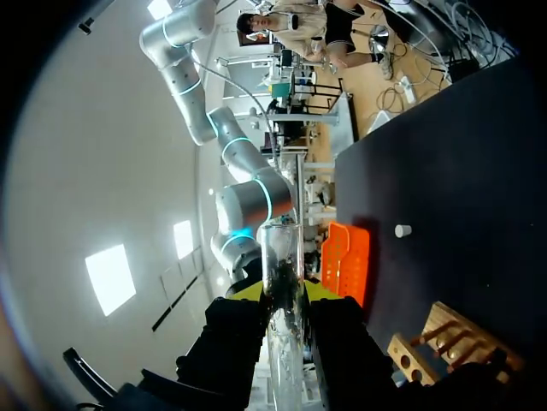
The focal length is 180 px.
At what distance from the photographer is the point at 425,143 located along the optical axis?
203mm

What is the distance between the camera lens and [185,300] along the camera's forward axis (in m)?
2.614

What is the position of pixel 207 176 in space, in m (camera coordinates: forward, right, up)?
(3.990, -1.785, 0.894)

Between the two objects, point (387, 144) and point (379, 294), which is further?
point (379, 294)

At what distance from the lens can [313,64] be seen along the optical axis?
2.421 metres

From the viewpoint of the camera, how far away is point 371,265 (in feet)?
1.335

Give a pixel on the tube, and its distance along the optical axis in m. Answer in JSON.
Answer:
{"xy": [281, 257], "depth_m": 0.096}

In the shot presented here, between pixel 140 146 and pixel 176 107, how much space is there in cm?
130.2

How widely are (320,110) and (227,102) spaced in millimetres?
3764

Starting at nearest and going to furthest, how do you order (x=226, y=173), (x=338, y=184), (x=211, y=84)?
1. (x=338, y=184)
2. (x=211, y=84)
3. (x=226, y=173)

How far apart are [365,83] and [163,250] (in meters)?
3.358

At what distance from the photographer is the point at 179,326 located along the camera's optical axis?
7.136ft

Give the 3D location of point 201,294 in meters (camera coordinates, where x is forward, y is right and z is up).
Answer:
(3.317, -1.726, -1.707)

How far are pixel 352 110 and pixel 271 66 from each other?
3210 mm

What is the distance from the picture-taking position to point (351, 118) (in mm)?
1888

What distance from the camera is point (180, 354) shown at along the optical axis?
1.915 m

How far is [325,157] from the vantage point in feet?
10.411

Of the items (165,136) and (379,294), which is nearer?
(379,294)
